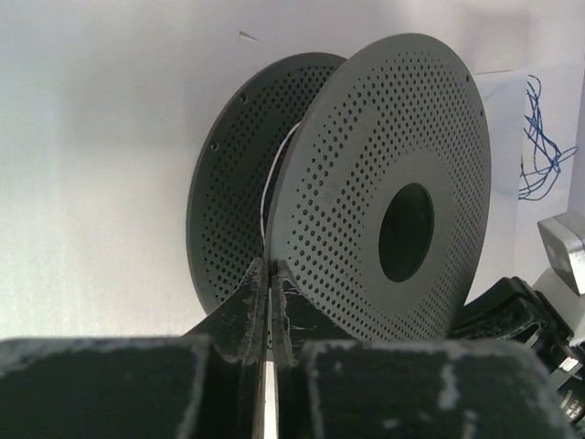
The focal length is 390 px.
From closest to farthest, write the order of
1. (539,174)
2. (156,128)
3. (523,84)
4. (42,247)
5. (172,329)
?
(42,247) → (156,128) → (172,329) → (523,84) → (539,174)

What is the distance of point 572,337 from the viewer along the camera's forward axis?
24.3 centimetres

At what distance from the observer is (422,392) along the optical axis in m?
0.032

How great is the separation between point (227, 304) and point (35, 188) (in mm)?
98

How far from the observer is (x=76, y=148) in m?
0.150

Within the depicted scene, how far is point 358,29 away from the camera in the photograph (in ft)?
0.832

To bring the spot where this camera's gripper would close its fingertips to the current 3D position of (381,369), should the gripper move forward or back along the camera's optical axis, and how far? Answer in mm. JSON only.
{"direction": "back", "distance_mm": 116}

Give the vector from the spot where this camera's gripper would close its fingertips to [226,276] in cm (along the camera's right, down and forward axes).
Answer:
(-2.6, 1.2, 5.5)

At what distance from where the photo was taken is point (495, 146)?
36.5cm

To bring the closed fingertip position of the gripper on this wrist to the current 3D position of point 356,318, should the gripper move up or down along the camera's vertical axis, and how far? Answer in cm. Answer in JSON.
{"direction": "down", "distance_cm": 3.0}

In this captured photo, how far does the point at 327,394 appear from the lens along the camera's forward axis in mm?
31

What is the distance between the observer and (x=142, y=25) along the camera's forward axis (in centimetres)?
16.0

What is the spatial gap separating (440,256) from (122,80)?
0.196m

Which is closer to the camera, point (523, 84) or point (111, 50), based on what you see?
point (111, 50)

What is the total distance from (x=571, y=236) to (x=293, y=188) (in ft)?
0.625

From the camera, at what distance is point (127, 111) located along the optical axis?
0.162 metres

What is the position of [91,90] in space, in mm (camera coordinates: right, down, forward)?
(-79, -51, 151)

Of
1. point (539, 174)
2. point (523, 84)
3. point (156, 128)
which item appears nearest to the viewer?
point (156, 128)

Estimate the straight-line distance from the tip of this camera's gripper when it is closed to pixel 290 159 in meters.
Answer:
0.041

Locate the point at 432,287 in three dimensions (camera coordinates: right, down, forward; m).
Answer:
(0.085, 0.041, 0.242)

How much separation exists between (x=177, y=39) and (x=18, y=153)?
0.082 m

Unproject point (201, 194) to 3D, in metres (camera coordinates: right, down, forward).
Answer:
(-0.045, -0.012, 0.189)

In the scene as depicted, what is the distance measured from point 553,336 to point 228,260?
20.3cm

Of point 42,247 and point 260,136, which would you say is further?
point 260,136

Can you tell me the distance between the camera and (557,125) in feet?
1.870

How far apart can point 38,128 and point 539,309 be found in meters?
0.293

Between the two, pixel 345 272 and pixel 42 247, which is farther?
pixel 345 272
